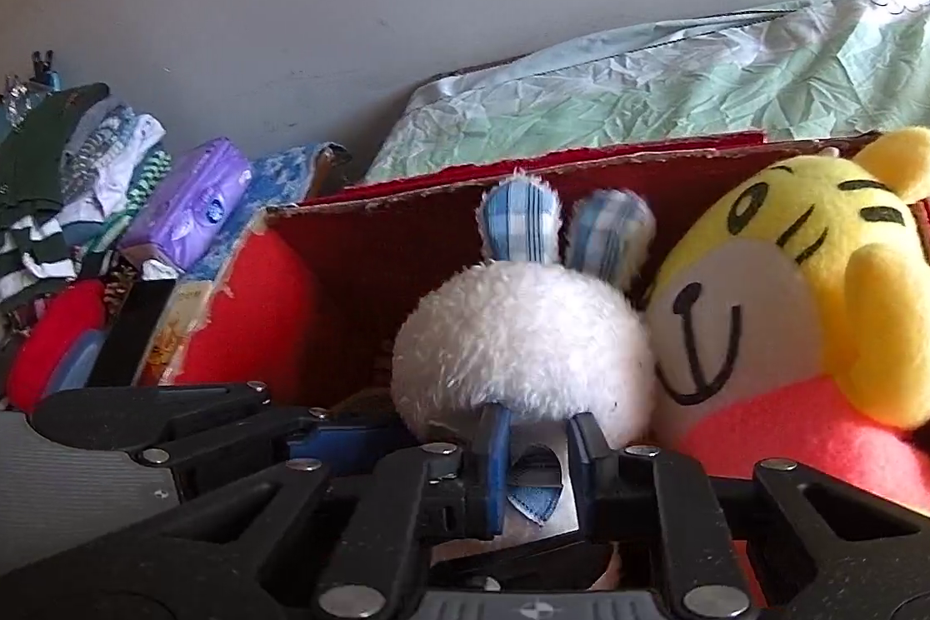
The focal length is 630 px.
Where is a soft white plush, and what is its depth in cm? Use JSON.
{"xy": [550, 342], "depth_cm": 14.8}
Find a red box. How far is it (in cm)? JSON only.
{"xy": [314, 297], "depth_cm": 32.0}
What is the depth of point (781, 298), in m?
0.155
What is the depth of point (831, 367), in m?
0.141
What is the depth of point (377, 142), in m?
0.733
